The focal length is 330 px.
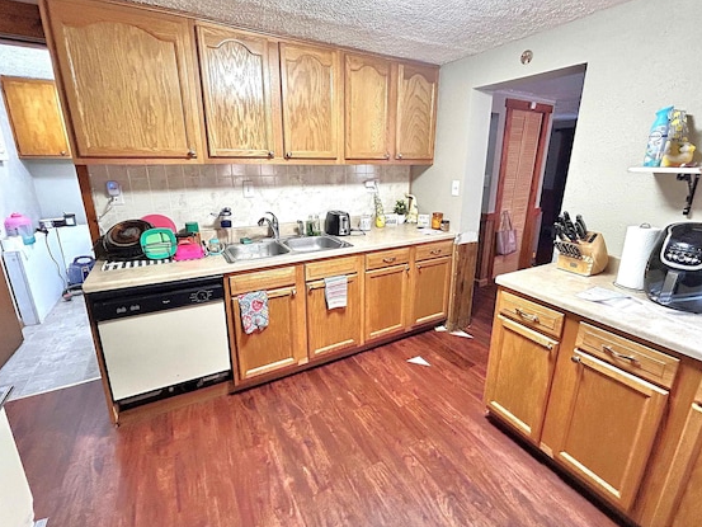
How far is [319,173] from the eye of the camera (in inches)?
106

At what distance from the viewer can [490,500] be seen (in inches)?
58.9

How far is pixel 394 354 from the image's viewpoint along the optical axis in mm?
2600

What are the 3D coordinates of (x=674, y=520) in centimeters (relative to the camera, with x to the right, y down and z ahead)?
(116, 91, 119)

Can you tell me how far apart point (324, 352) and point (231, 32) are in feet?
6.81

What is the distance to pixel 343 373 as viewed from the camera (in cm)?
238

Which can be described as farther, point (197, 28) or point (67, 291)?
point (67, 291)

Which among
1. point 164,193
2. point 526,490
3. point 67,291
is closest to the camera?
point 526,490

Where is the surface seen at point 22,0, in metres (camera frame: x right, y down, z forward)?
(-1.64, -1.32, 1.68)

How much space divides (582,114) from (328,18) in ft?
4.97

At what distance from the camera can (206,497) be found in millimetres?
1540

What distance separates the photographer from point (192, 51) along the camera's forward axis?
183 cm

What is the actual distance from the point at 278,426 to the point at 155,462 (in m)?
0.60

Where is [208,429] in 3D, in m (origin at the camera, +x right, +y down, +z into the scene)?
(-0.78, 0.92, 1.91)

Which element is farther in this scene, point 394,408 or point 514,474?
point 394,408

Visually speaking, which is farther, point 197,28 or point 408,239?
point 408,239

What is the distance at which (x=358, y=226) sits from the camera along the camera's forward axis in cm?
290

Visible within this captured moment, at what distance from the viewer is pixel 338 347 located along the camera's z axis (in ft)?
7.97

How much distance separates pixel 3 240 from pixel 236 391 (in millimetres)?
2400

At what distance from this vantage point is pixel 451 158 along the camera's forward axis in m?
2.65

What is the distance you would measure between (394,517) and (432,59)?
2.86 meters

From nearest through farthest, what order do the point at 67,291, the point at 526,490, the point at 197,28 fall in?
the point at 526,490 → the point at 197,28 → the point at 67,291

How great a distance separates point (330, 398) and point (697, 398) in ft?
5.60
